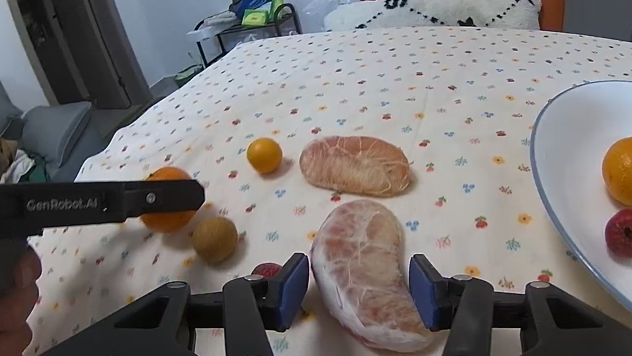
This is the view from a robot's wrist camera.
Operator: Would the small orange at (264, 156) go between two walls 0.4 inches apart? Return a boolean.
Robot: false
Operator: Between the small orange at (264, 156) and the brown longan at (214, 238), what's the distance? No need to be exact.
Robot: approx. 0.07 meters
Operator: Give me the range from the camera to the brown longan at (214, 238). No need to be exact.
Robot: approx. 0.18 meters
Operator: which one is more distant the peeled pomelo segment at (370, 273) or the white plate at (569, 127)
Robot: the white plate
